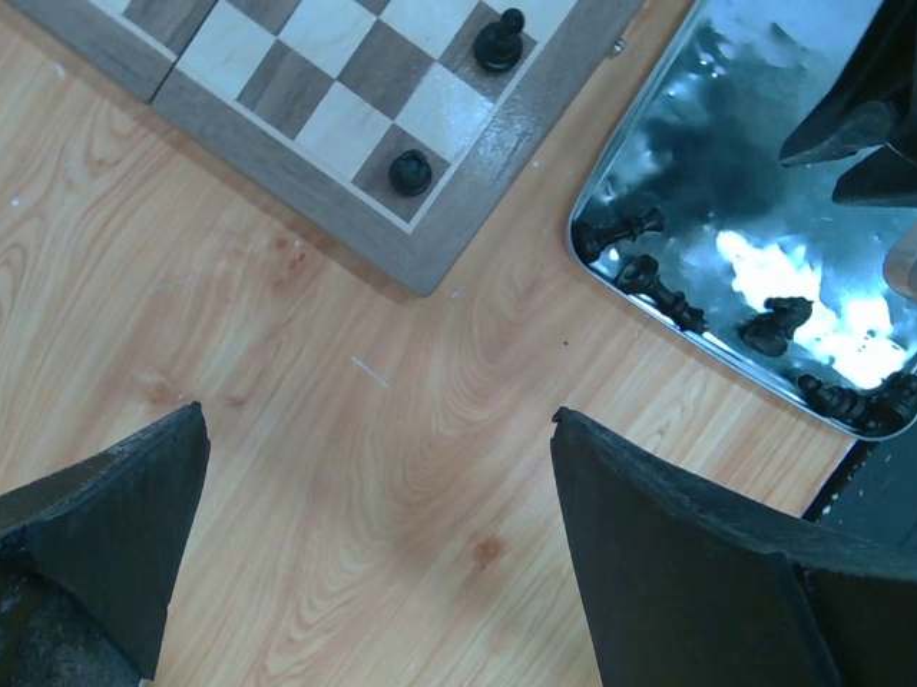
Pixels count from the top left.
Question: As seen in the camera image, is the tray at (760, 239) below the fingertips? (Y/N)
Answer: N.

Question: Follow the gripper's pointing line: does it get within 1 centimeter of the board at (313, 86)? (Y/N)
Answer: N

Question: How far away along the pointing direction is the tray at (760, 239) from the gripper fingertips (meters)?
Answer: 0.138 meters ahead.

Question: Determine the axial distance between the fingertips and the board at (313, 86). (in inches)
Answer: Around 6.6 inches to go.

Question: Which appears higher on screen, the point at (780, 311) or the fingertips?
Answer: The point at (780, 311) is higher in the image.

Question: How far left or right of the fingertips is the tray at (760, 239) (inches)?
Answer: Approximately 6.8 inches to the right.

